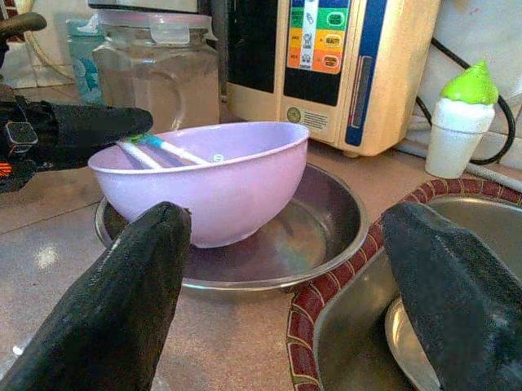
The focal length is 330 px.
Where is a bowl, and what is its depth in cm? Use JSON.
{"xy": [207, 182], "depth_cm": 16.3}
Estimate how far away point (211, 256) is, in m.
0.223
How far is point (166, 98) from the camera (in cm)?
34.5
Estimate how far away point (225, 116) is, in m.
0.467
